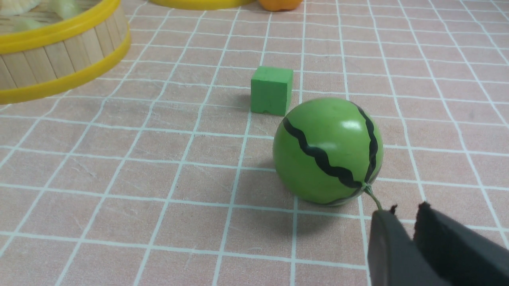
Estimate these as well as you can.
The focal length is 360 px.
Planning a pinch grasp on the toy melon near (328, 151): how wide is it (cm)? My estimate is 7.4 cm.
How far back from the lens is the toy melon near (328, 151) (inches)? 8.8 in from the camera.
